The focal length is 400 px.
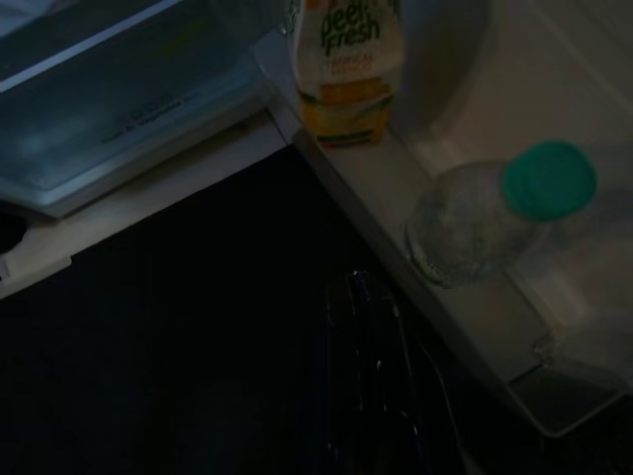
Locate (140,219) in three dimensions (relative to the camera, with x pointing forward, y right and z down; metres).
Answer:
(0.436, -0.195, -0.017)

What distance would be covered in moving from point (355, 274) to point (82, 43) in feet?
1.133

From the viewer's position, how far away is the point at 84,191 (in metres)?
0.440

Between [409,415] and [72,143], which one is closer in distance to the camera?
[409,415]

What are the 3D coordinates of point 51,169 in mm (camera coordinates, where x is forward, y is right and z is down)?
(417, -280, -68)

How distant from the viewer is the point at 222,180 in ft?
1.444

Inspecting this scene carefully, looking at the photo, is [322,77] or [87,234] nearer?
[322,77]

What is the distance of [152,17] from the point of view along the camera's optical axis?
327 mm

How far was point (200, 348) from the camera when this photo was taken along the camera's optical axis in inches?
14.78

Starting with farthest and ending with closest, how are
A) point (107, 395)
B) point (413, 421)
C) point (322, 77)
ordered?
point (107, 395)
point (322, 77)
point (413, 421)

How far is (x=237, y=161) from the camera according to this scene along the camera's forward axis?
0.451 metres

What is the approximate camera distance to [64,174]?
42.9 centimetres

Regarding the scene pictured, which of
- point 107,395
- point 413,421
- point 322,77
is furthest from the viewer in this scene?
point 107,395

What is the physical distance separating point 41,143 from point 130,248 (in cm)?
13.0

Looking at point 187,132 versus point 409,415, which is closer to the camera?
point 409,415

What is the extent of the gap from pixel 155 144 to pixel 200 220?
0.098 metres

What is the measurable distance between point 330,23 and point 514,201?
0.114 meters

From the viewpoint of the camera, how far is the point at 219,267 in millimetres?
402

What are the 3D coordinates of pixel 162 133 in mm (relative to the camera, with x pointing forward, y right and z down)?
(437, -172, -110)

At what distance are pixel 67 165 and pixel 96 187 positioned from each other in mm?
35

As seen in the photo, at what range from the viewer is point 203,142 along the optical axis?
0.464m

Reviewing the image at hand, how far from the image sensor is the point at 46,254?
0.438 meters
